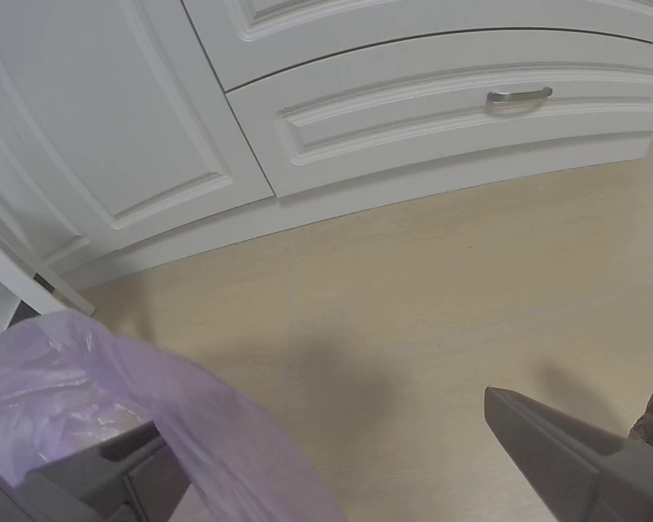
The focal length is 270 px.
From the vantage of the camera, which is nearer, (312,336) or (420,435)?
(420,435)

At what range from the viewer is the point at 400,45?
26.5 centimetres

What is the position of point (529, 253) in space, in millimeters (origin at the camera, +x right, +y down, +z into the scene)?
(285, -10, 320)

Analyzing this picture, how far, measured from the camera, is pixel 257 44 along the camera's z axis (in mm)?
266

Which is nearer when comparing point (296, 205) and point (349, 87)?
point (349, 87)

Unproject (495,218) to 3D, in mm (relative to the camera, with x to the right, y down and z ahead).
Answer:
(266, -68, 377)

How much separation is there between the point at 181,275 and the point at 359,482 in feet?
1.62

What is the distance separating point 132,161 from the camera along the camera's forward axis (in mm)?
375

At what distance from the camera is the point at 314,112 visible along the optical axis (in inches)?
13.26

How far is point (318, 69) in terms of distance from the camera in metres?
0.29

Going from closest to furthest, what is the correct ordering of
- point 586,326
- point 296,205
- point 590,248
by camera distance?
point 586,326, point 590,248, point 296,205

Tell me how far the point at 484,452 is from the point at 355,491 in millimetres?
134

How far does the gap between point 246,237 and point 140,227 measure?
0.22 meters

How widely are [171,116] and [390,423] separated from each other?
475 millimetres

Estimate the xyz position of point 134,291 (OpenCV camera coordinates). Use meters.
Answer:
(-0.445, 0.069, 0.557)

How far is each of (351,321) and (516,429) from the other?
28.8 centimetres

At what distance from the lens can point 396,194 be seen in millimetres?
450

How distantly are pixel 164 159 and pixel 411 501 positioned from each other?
54.3cm

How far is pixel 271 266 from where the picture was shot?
464mm

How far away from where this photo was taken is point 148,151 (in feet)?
1.20

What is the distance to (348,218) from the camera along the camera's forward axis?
0.48 m

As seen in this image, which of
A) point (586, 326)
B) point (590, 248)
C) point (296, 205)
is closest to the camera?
point (586, 326)
